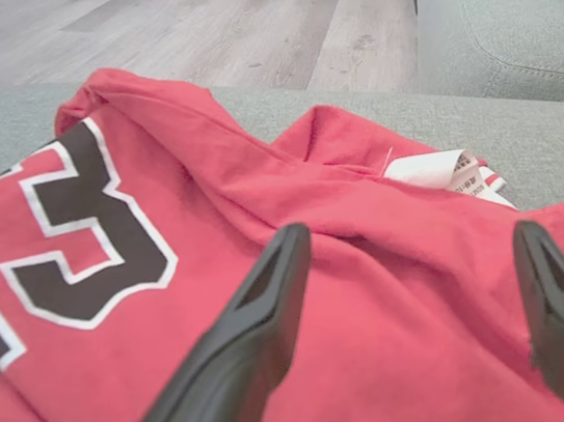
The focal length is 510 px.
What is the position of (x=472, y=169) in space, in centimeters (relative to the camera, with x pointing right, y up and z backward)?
(7.4, 1.6, -18.9)

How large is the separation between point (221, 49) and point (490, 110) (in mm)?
1204

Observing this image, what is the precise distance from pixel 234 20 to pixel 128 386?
1595 mm

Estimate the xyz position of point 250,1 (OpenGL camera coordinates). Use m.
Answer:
(-0.100, 0.708, -1.761)

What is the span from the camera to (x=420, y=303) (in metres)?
0.133

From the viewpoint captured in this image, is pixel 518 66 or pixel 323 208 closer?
pixel 323 208

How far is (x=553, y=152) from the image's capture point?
0.239m

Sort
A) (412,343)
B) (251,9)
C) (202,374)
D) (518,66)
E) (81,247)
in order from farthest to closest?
(251,9) → (518,66) → (81,247) → (412,343) → (202,374)

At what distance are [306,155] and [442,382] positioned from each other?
0.121 meters

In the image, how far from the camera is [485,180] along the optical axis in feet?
0.654

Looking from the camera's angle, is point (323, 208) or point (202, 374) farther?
point (323, 208)

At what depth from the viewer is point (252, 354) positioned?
0.249 feet

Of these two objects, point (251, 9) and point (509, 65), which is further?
point (251, 9)

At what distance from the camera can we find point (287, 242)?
0.096 meters

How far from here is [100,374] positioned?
133 millimetres

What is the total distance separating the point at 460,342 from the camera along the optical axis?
11.7 centimetres

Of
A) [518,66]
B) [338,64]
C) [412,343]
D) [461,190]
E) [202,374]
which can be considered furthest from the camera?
[338,64]

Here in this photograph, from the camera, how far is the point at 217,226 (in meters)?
0.176

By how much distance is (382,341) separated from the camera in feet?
0.393

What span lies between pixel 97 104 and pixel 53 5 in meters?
1.764

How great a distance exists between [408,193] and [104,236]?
0.328 ft

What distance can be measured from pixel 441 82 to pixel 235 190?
48.1 cm

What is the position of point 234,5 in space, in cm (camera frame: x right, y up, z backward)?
(-15.0, 67.2, -171.9)
